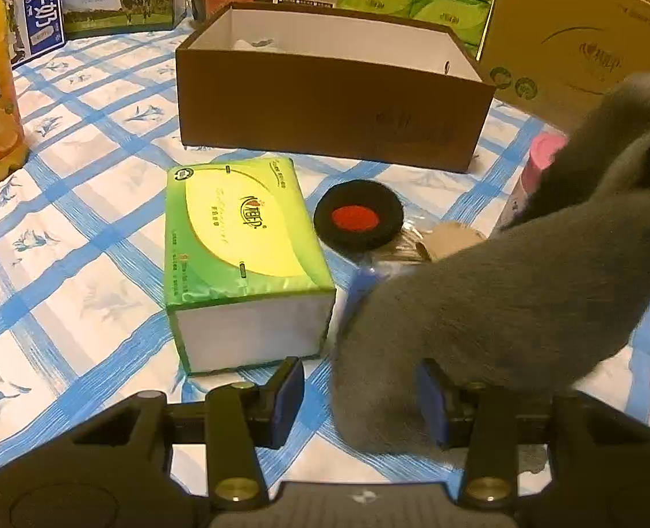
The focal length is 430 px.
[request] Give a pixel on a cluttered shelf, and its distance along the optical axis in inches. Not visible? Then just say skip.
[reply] skip
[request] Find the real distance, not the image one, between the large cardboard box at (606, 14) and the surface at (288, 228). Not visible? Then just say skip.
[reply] approximately 23.3 inches
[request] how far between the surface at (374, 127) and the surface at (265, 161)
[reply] approximately 7.0 inches
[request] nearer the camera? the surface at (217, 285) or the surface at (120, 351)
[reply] the surface at (217, 285)
